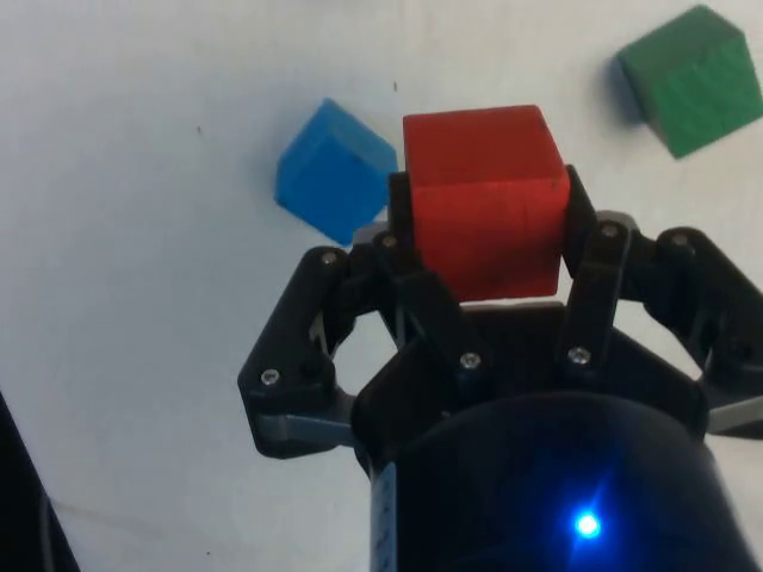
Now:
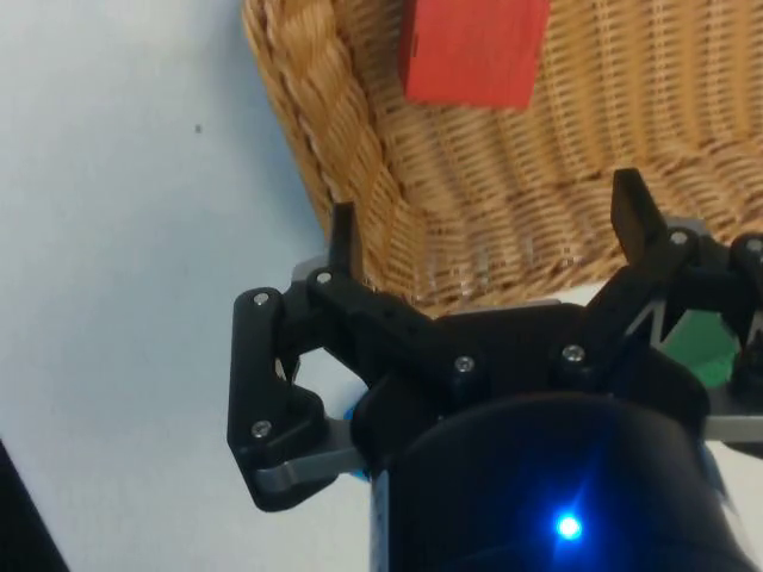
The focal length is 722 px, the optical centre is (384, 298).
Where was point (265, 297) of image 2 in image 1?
moved
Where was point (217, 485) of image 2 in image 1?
[143, 244]
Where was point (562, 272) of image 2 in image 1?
out of view
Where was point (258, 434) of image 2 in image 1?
moved
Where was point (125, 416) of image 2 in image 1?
[35, 139]
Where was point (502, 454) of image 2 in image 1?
on the gripper
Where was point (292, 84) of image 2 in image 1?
out of view
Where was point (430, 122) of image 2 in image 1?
out of view
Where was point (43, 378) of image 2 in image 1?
out of view
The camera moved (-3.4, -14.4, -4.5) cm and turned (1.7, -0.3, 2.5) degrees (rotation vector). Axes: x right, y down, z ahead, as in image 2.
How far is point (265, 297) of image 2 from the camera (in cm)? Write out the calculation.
Match in image 1: it moved, so can't triangulate
Estimated depth ~ 17.8 cm
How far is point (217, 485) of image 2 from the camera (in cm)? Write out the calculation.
Match in image 1: (143, 244)
Lens distortion: small
With the camera's turn undone = (143, 244) rotated by (-1.7, 0.3, -2.5) degrees = (146, 276)
Disparity in y = 276 - 485 = -209 px
Pixels from centre = 276 - 298 = -22 px
Depth = (focal length * move down - pixels from centre * move ahead) / disparity = (722 * (-14.4) - (-22) * (-4.5)) / (-209) = (-10396.8 - 99) / (-209) = -10495.8 / (-209) = 50.2 cm
